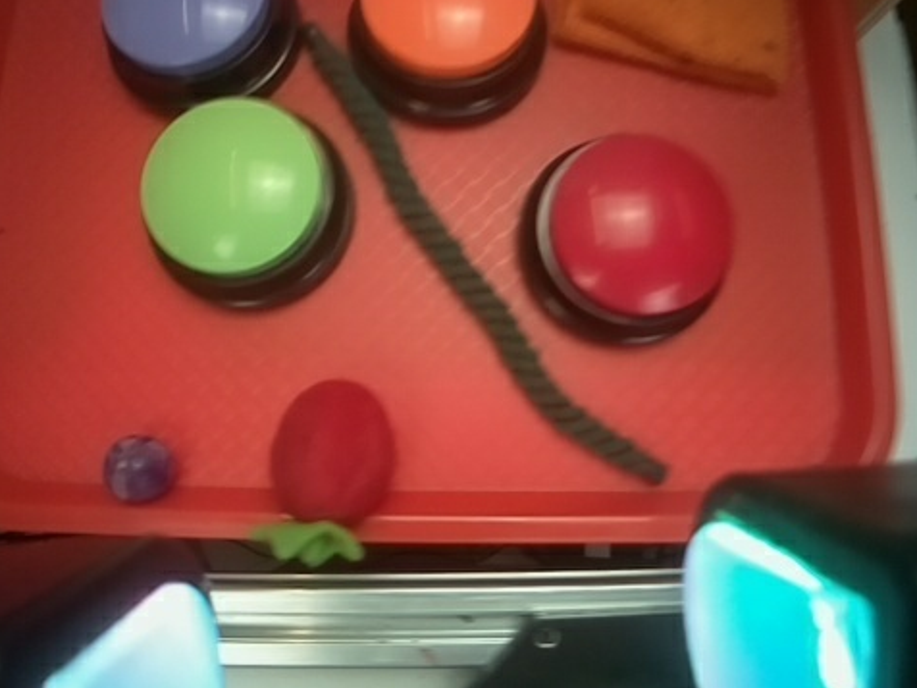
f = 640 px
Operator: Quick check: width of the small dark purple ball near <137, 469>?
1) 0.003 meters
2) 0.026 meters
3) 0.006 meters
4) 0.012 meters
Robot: 2) 0.026 meters
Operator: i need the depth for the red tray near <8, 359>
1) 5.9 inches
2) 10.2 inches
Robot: 2) 10.2 inches
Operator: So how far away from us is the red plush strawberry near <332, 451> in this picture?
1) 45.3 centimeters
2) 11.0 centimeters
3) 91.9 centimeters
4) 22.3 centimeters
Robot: 4) 22.3 centimeters
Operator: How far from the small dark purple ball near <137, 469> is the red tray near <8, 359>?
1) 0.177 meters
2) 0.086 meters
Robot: 2) 0.086 meters
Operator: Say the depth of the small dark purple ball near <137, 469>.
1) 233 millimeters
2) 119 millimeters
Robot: 1) 233 millimeters
